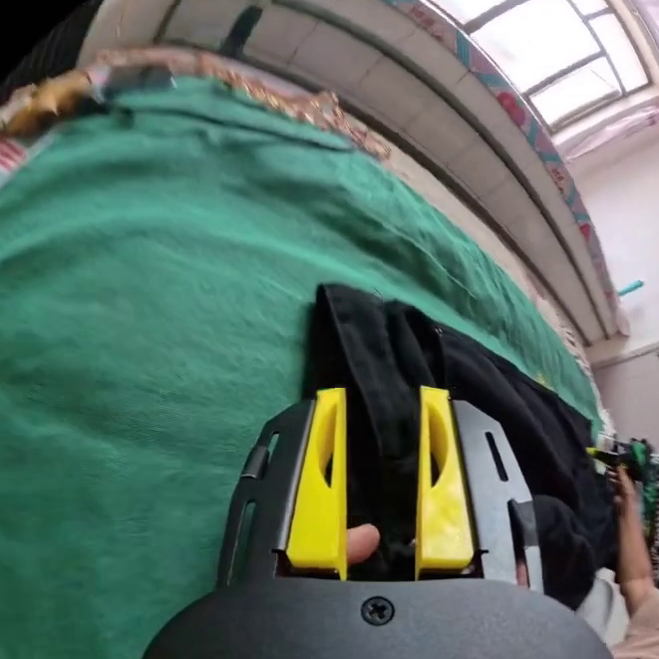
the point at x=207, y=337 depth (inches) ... 9.4
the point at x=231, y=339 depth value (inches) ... 9.8
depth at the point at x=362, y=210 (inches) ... 17.4
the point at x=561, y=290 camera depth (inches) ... 81.6
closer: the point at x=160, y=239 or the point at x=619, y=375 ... point at x=160, y=239
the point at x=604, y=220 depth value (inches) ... 111.9
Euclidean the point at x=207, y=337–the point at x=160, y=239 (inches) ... 4.6
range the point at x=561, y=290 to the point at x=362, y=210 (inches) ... 104.4
